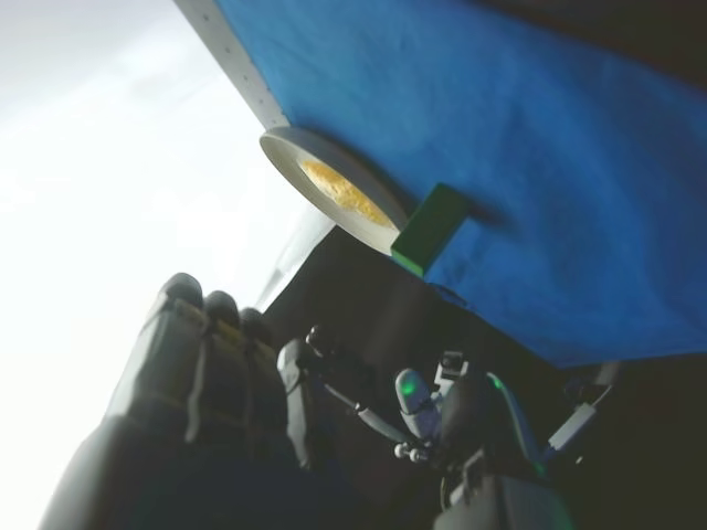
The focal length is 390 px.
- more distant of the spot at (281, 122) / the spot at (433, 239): The spot at (281, 122).
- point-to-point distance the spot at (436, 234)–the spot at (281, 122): 174 mm.
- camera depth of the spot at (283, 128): 290 mm.
